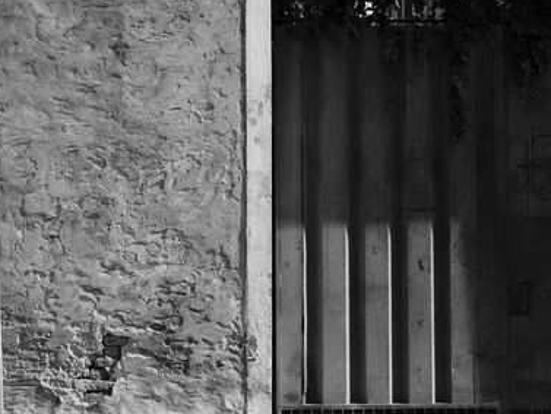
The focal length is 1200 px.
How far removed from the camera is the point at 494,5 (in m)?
7.06

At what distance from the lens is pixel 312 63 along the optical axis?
7.02 m

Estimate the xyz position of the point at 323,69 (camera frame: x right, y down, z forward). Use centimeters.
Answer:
(28, -80, 701)

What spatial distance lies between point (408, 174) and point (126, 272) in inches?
68.3

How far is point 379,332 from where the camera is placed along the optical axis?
7.01 m

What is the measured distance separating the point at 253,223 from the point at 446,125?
1.33 m

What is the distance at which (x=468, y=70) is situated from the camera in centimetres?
705

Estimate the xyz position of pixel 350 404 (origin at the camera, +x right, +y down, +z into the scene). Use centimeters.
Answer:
(43, 114, 699)

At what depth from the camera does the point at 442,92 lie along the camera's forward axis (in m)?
7.04

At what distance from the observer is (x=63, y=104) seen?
21.4ft

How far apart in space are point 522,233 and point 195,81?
211 cm

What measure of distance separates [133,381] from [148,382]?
0.26 ft

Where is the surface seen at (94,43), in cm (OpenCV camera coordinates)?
(-99, -90, 654)

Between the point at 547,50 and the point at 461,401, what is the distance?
2093 millimetres

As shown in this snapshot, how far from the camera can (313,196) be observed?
22.9ft

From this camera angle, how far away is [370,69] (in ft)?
23.0

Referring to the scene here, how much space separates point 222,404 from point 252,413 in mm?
168

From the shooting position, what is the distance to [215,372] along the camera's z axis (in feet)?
21.7
